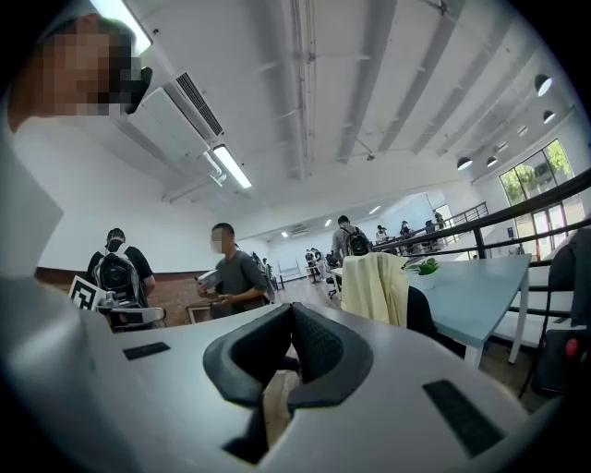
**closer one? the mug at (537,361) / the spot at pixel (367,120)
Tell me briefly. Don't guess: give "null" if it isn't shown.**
null

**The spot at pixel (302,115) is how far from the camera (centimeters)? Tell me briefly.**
That's 195cm.

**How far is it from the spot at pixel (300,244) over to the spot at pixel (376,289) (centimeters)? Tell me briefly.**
About 642cm apart.

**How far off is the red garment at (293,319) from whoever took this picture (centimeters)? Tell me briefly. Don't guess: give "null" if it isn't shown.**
null

